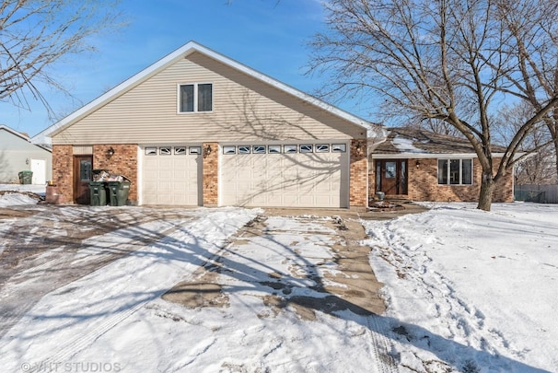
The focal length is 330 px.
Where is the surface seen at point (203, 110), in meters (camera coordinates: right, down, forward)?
(-2.87, -2.88, 12.54)

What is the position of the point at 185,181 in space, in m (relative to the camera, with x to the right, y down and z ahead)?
(-3.60, -0.18, 12.80)

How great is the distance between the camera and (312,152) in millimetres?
11999

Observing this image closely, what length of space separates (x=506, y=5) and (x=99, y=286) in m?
12.8

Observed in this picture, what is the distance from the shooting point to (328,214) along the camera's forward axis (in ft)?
33.9

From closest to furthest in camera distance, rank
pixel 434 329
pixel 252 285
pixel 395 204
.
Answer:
pixel 434 329 → pixel 252 285 → pixel 395 204

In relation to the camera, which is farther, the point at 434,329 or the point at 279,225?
the point at 279,225

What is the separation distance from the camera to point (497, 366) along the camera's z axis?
257cm

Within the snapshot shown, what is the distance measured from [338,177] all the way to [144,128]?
7.63 m

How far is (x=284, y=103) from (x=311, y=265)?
8.12 meters

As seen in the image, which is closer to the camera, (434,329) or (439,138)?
(434,329)

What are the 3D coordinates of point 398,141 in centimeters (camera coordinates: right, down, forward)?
(680, -257, 1875)

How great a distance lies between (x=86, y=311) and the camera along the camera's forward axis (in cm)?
346

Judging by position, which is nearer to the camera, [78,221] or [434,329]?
[434,329]

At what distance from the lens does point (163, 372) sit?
2450mm

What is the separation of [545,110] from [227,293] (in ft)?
35.6

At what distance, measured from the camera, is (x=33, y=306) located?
3578 mm

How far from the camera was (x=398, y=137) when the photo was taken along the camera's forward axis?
776 inches

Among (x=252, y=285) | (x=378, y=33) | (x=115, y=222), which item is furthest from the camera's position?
(x=378, y=33)

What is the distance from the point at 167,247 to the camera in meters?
5.94

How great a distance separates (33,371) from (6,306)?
1552 millimetres

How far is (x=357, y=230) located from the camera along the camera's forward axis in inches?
308

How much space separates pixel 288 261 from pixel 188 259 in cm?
161
